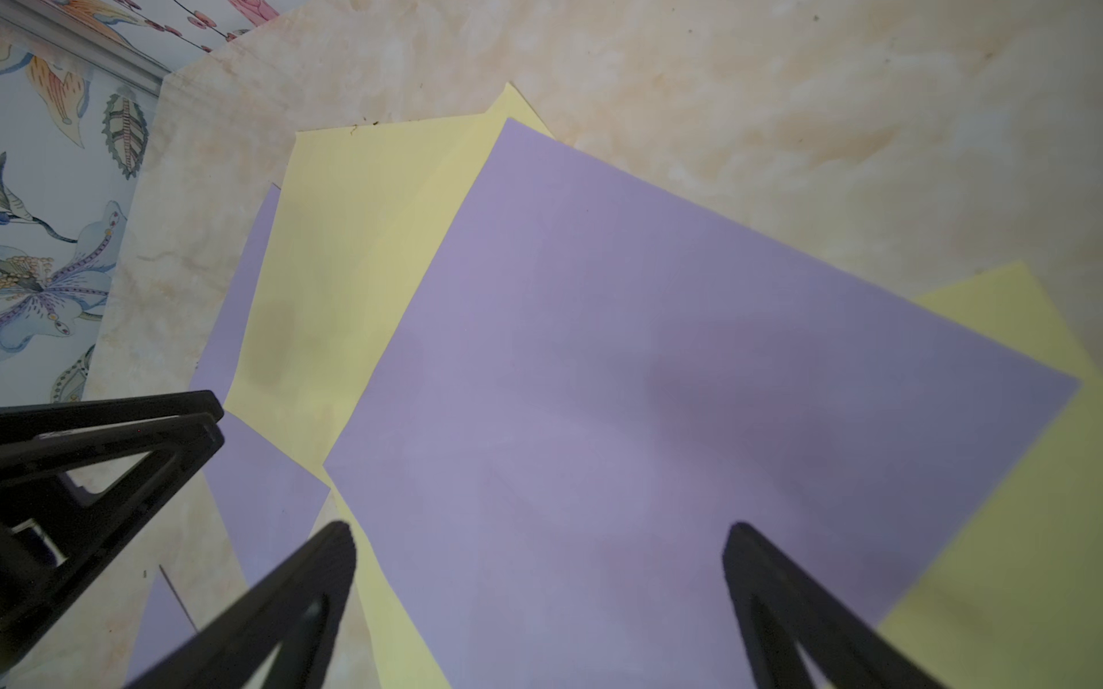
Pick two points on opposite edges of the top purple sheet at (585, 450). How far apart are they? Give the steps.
Physical size ≈ 20.8 cm
Opposite edges: (383, 355), (898, 597)
Size in the image = √((898 − 383)² + (597 − 355)²) = 569 px
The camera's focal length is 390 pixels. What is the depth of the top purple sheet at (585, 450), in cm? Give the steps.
Distance = focal length × physical size ÷ size in the image = 390 × 20.8 ÷ 569 = 14.3 cm
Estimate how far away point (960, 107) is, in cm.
10.6
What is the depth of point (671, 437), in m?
0.129
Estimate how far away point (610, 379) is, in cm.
14.2
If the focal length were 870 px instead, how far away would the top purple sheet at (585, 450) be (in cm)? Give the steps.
Distance = focal length × physical size ÷ size in the image = 870 × 20.8 ÷ 569 = 31.8 cm
